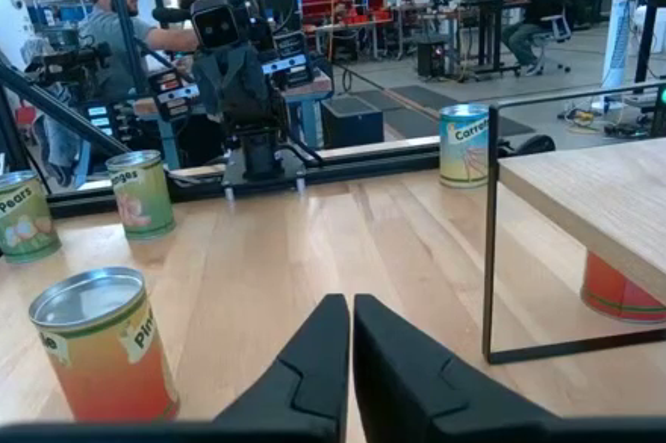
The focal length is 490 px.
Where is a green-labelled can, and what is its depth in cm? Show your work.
Position in the image: (135, 168)
Endpoints: (131, 153), (154, 236)
Span in pixels = sqrt((154 - 131)^2 + (236 - 153)^2) = 86 px
Real span ≈ 10.9 cm
Depth = focal length * real span / span in pixels = 490 * 10.9 / 86 = 62.1 cm
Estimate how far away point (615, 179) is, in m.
0.234
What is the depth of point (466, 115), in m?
0.638
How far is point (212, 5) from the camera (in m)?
0.537
